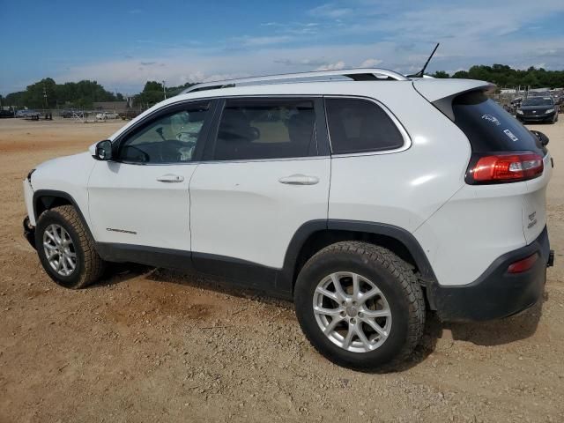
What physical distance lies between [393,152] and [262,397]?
1.65m

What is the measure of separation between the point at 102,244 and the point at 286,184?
1.99 m

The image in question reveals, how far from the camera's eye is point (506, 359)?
128 inches

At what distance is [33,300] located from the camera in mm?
4457

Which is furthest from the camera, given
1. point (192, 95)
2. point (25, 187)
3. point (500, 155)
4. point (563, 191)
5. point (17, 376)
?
point (563, 191)

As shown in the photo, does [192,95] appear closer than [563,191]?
Yes

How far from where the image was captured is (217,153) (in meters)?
3.60

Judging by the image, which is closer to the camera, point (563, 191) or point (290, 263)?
point (290, 263)

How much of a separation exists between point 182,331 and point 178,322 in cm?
18

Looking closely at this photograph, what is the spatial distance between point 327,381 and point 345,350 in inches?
8.7

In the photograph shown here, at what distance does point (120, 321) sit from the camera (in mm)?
4012

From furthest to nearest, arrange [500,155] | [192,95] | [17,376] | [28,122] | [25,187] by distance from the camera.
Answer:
[28,122] > [25,187] > [192,95] > [17,376] > [500,155]

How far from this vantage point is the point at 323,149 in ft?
10.4

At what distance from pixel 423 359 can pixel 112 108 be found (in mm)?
75143

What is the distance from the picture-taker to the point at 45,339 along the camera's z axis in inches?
147

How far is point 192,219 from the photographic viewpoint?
3682mm

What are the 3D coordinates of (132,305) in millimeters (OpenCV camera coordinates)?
(-1291, 811, 4305)

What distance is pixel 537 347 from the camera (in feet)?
11.1

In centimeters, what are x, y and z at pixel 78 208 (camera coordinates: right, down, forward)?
(-178, -3, 435)

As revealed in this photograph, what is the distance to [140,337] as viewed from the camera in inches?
146

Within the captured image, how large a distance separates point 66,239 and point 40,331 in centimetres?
98

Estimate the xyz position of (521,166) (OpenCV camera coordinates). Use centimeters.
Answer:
(132, -25, 275)

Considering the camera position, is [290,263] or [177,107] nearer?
[290,263]
